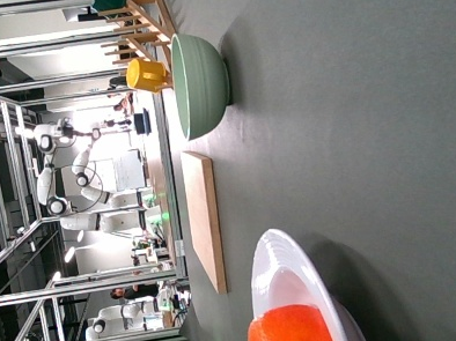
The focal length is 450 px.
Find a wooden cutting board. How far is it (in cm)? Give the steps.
Location: (197, 167)
Opposite edges: (195, 153), (210, 280)
Apparent span = √((210 − 195)² + (280 − 153)²) = 128 px
Physical span ≈ 23.6 cm
Depth = focal length × physical span ÷ apparent span = 450 × 23.6 ÷ 128 = 83.0 cm
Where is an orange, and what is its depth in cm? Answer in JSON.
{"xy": [298, 326], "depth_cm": 30.5}
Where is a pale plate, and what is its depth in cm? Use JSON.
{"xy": [274, 265], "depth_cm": 34.4}
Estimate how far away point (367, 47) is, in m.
0.23
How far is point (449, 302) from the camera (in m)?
0.19
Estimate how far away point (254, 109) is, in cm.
45.1
